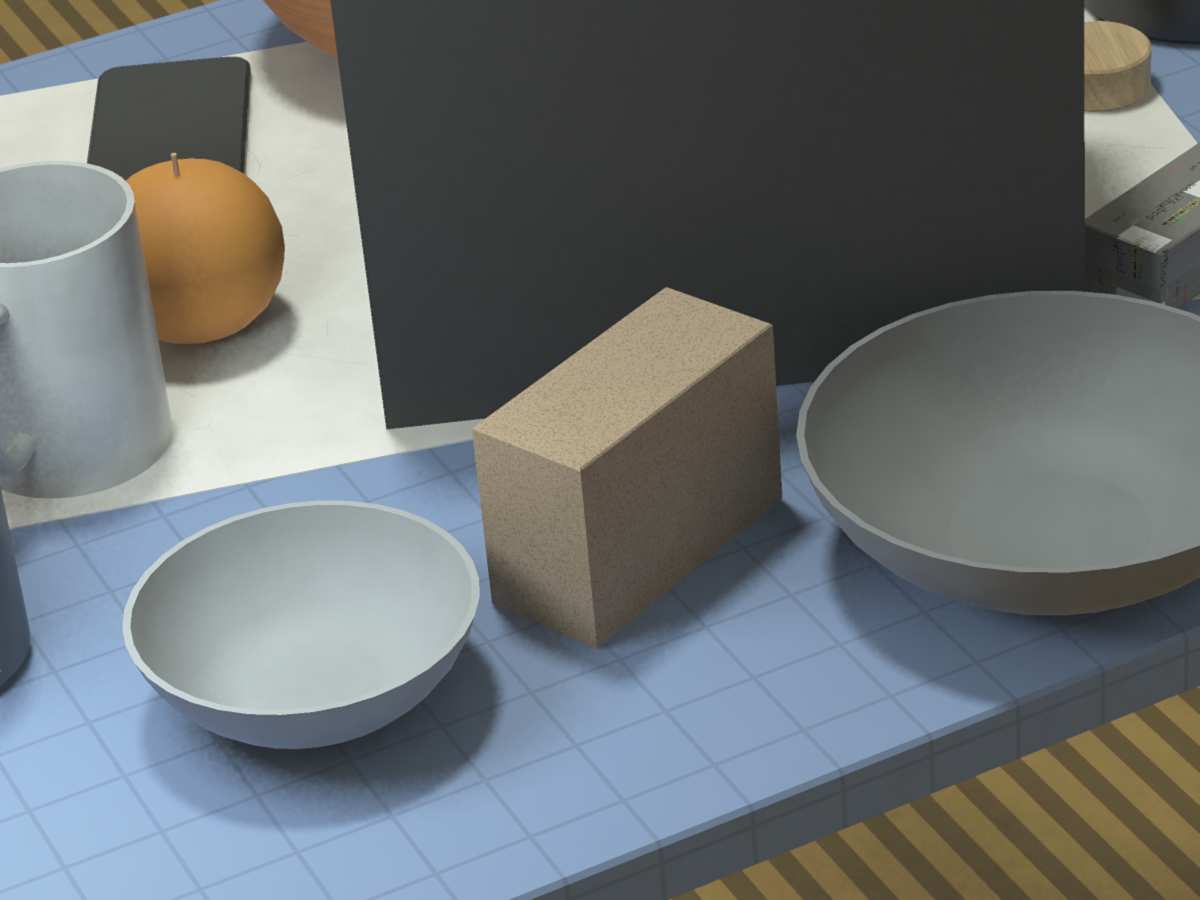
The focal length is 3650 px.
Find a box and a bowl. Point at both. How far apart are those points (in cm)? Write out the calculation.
Box: pixel (629, 465), depth: about 138.9 cm
Bowl: pixel (303, 621), depth: about 143.0 cm
Difference across the image: about 14.1 cm
Depth difference = 143.0 - 138.9 = 4.1 cm
Distance = sqrt(difference across the image^2 + depth difference^2) = sqrt(14.1^2 + 4.1^2) = 14.7 cm
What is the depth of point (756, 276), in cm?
152.3
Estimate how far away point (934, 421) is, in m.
1.491
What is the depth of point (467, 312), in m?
1.521
